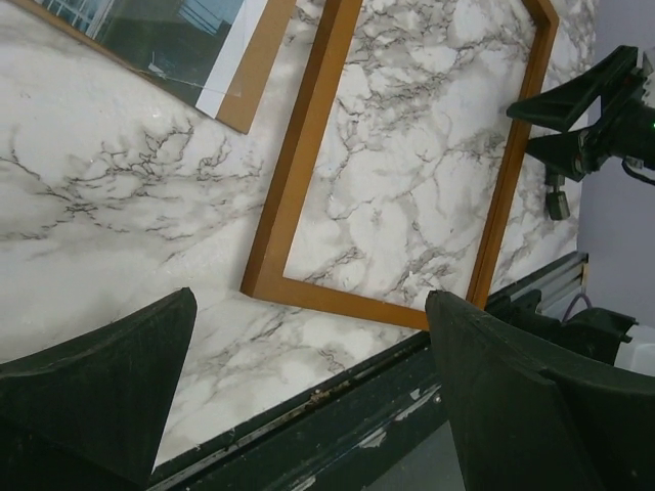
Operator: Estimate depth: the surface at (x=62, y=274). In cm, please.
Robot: Approx. 22.2cm
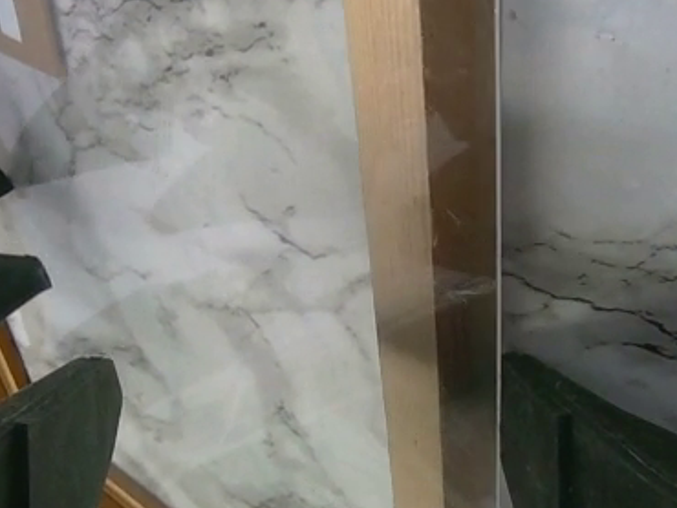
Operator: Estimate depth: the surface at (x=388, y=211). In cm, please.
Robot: Approx. 12.9cm
